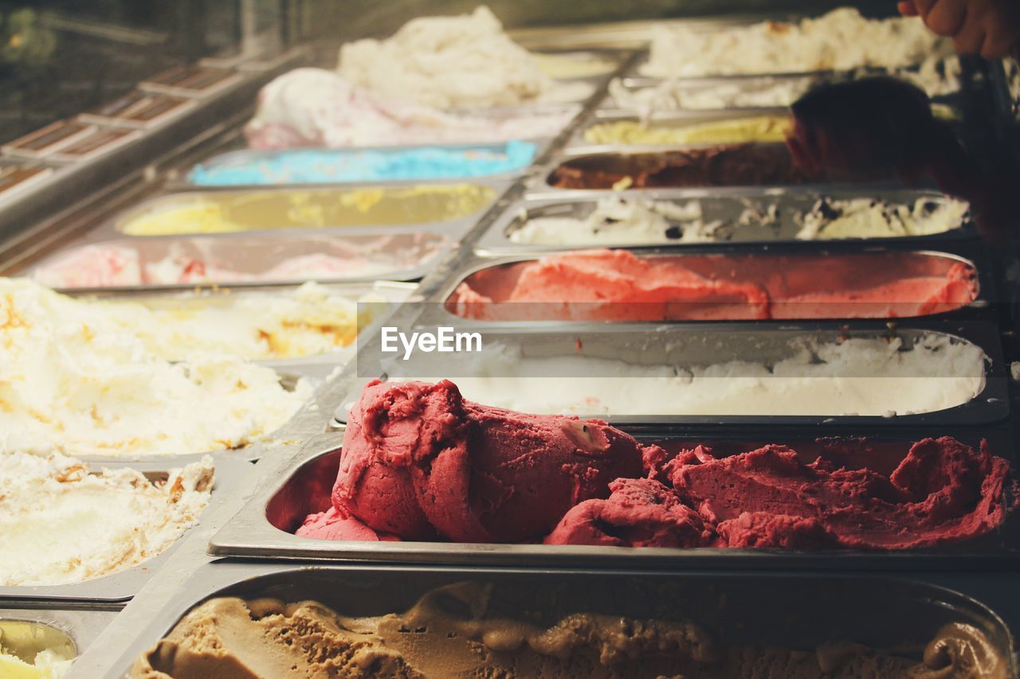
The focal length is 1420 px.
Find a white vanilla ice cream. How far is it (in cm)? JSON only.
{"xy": [740, 384], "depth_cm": 76.9}
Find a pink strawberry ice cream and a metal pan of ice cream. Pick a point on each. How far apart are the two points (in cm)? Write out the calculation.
Pink strawberry ice cream: at (696, 290), depth: about 88.4 cm
Metal pan of ice cream: at (723, 372), depth: about 77.7 cm
Offset in the image plane: about 4.8 cm
Depth offset = 88.4 - 77.7 = 10.7 cm
Total distance = sqrt(offset in the image plane^2 + depth offset^2) = sqrt(4.8^2 + 10.7^2) = 11.7 cm
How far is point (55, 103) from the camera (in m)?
1.339
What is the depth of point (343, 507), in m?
0.622
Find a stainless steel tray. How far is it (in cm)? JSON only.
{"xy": [699, 351], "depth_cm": 78.2}
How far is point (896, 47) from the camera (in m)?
1.454
